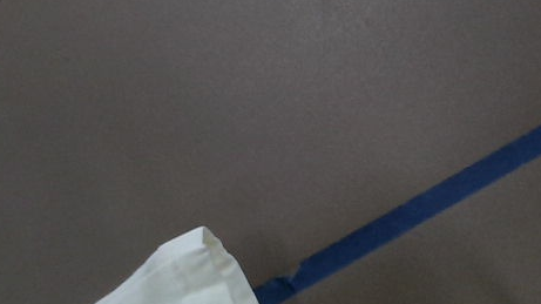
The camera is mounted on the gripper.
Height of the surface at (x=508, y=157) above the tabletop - 0.0 cm
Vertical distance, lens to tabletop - 21.9 cm
